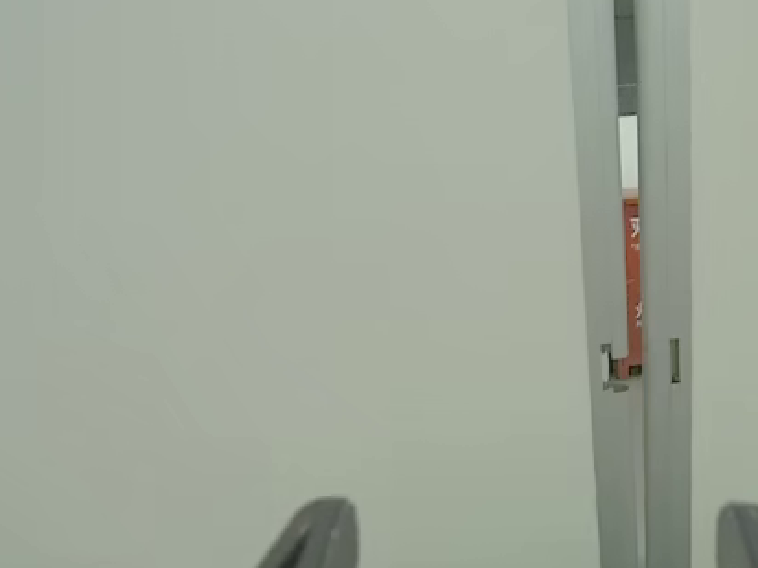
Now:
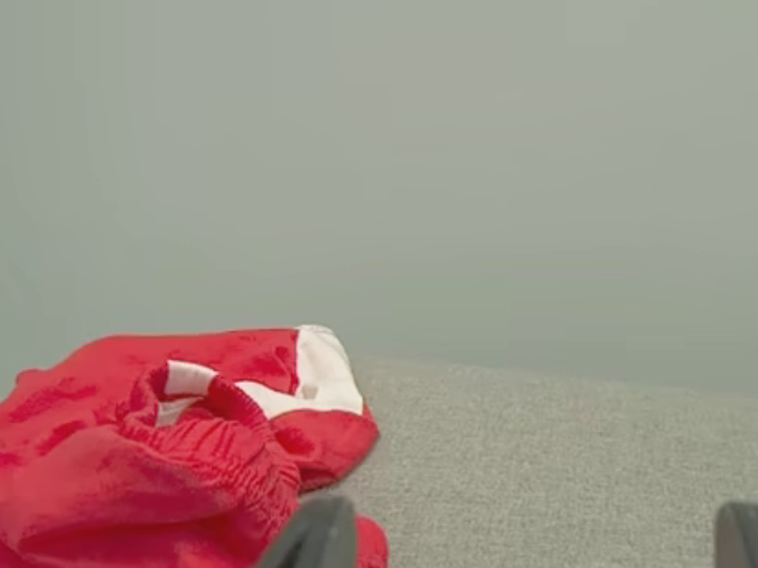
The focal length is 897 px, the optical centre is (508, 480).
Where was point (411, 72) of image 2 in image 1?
[136, 445]
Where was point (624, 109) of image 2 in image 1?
[365, 436]
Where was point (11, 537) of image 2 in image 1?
out of view
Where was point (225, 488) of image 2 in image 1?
out of view
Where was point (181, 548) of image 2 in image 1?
out of view
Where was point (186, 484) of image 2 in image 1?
out of view
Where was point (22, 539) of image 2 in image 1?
out of view
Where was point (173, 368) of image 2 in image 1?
out of view
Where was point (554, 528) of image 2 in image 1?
out of view
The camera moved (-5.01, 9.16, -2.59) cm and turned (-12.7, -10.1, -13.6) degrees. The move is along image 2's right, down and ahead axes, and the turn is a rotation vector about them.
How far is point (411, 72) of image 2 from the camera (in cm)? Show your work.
In image 1: (136, 445)
Lens distortion: small
With the camera's turn undone = (136, 445) rotated by (12.7, 10.1, 13.6) degrees = (339, 181)
Disparity in y = 181 - 72 = 109 px
Pixels from centre = 181 - 480 = -299 px
Depth = (focal length * move down - pixels from centre * move ahead) / disparity = (897 * 9.16 - (-299) * (-2.59)) / 109 = (8216.52 - 774.41) / 109 = 7442.11 / 109 = 68.3 cm
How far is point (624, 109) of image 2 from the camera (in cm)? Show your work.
In image 1: (365, 436)
Lens distortion: small
With the camera's turn undone = (365, 436) rotated by (12.7, 10.1, 13.6) degrees = (560, 219)
Disparity in y = 219 - 109 = 110 px
Pixels from centre = 219 - 480 = -261 px
Depth = (focal length * move down - pixels from centre * move ahead) / disparity = (897 * 9.16 - (-261) * (-2.59)) / 110 = (8216.52 - 675.99) / 110 = 7540.53 / 110 = 68.6 cm
